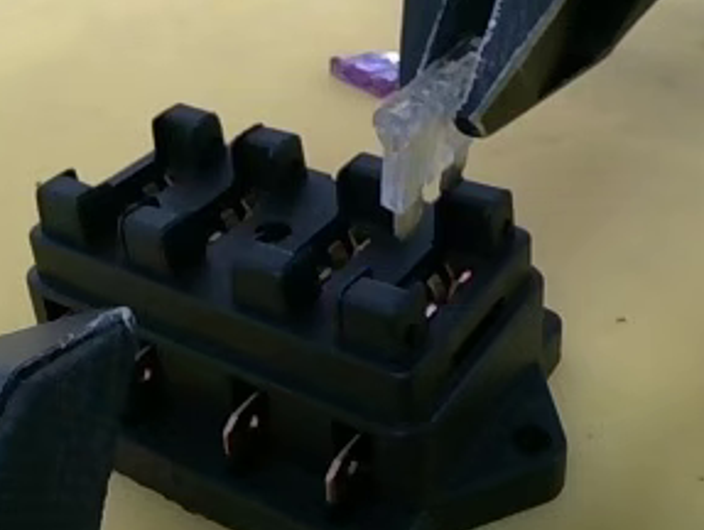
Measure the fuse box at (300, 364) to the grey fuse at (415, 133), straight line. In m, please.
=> That's roughly 0.031 m.
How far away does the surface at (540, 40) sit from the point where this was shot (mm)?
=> I'd say 95 mm.
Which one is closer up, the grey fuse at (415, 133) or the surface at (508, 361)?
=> The grey fuse at (415, 133) sits closer.
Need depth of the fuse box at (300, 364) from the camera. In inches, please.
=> Roughly 4.6 in from the viewpoint.
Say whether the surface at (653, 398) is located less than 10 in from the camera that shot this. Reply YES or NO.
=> YES
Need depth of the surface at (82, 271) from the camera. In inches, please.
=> The depth is 5.1 in.
